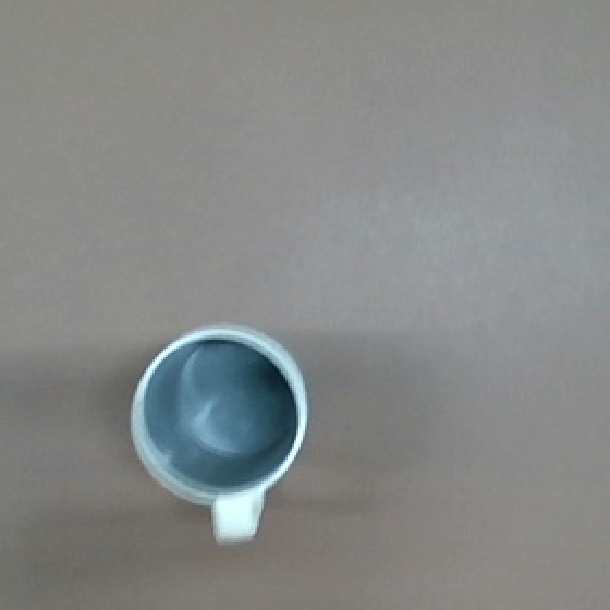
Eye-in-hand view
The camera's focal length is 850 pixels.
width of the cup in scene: 9 centimetres
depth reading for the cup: 49 centimetres
